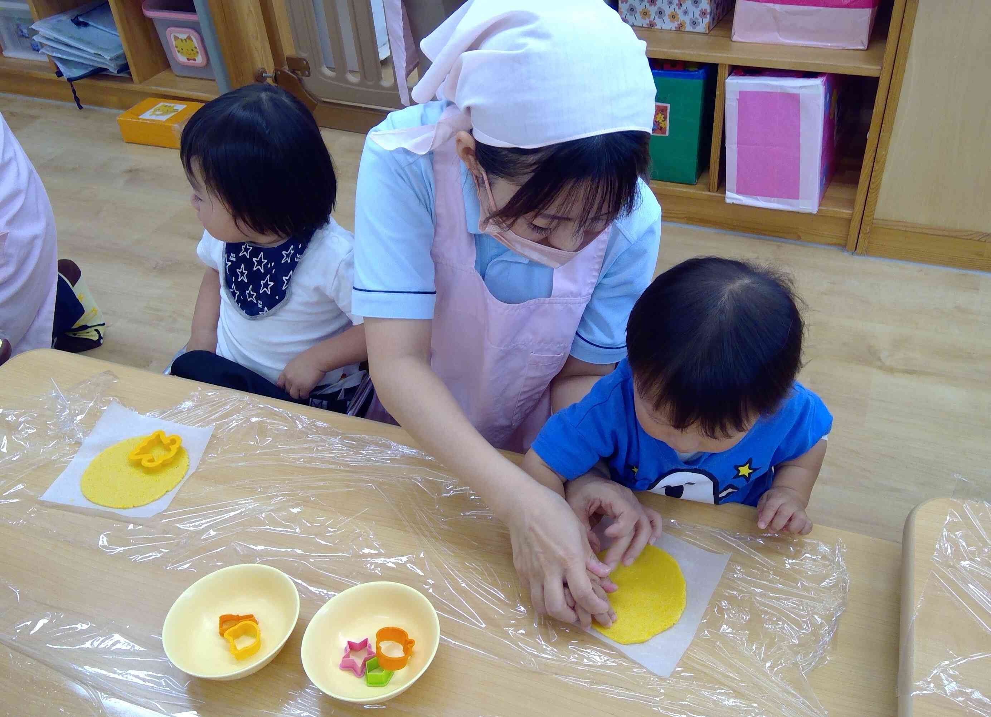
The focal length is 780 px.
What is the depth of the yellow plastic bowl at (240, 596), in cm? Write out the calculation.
Edges: (163, 622), (296, 622)
Real size parallel to the image plane ≈ 11.4 cm
Size in pixels = 296 - 163 = 133 px
Distance = focal length × real size / size in pixels = 780 × 11.4 / 133 = 66.9 cm
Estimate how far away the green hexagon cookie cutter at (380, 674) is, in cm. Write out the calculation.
Edges: (377, 656), (377, 687)
Real size parallel to the image plane ≈ 2.4 cm
Size in pixels = 687 - 656 = 31 px
Distance = focal length × real size / size in pixels = 780 × 2.4 / 31 = 60.4 cm
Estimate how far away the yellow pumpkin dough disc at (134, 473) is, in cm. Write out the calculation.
Edges: (82, 495), (185, 449)
Real size parallel to the image plane ≈ 11.7 cm
Size in pixels = √((185 - 82)² + (495 - 449)²) = 113 px
Distance = focal length × real size / size in pixels = 780 × 11.7 / 113 = 80.8 cm
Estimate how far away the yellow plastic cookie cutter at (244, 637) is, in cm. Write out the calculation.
Edges: (237, 622), (252, 656)
Real size parallel to the image plane ≈ 3.0 cm
Size in pixels = √((252 - 237)² + (656 - 622)²) = 37 px
Distance = focal length × real size / size in pixels = 780 × 3.0 / 37 = 63.2 cm
